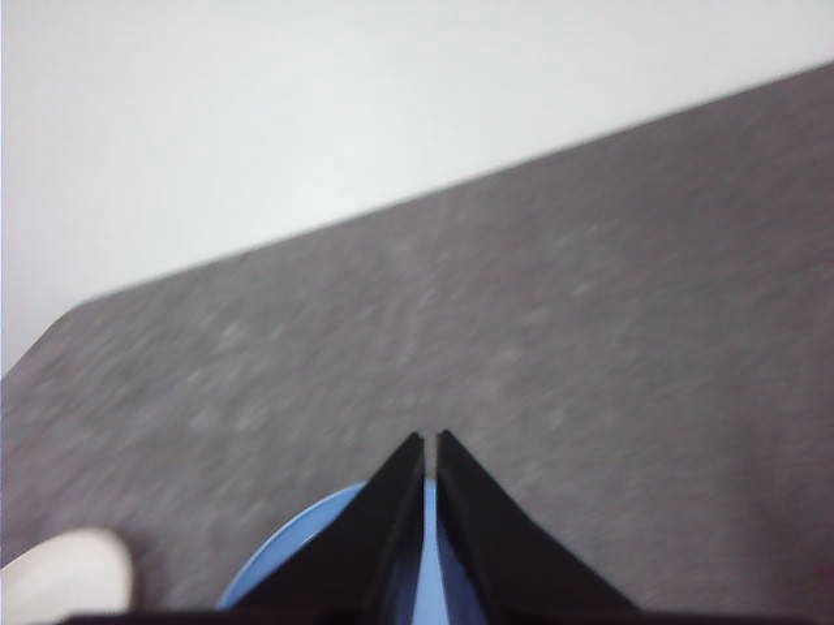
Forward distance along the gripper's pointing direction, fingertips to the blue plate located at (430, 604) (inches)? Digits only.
5.7
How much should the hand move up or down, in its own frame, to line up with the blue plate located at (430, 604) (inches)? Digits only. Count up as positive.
-7.9
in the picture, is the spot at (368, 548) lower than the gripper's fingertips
yes
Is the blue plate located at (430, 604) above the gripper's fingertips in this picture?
no
